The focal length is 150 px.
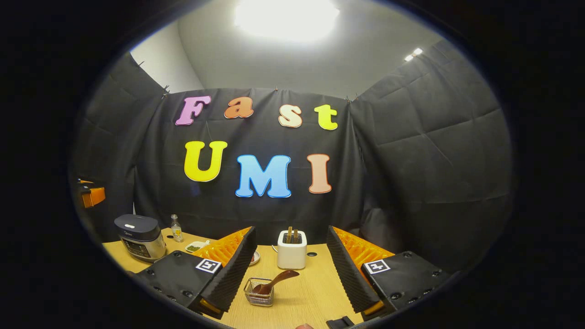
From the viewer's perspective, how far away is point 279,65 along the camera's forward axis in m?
1.964

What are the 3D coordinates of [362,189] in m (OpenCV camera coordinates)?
(0.547, 0.198, 1.032)

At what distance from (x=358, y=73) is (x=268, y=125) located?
220.6 centimetres

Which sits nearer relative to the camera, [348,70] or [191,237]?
[191,237]

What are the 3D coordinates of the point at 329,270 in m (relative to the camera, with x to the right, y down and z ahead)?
(0.168, 0.527, 0.481)

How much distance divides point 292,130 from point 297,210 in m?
0.681

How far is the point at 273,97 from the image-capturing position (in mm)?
1172

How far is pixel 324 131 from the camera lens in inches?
46.24

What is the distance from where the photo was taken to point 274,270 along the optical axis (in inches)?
19.50

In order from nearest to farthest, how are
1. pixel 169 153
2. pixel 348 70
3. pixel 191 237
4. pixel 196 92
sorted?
1. pixel 191 237
2. pixel 169 153
3. pixel 196 92
4. pixel 348 70

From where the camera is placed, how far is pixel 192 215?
81.1 centimetres

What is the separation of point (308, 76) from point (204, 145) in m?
2.363

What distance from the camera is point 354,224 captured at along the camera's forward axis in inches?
38.89

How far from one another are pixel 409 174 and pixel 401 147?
18.5 cm

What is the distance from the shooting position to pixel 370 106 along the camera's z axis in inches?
37.18

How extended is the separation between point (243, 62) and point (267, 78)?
662 millimetres

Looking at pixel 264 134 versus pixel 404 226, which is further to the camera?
pixel 264 134

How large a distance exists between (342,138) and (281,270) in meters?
1.166

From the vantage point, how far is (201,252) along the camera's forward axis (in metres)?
0.076

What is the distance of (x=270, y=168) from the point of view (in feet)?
3.310

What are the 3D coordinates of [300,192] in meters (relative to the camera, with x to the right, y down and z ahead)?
(0.060, 0.198, 1.018)

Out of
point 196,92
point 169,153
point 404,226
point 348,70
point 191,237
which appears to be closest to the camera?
point 404,226

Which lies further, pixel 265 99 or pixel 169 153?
pixel 265 99
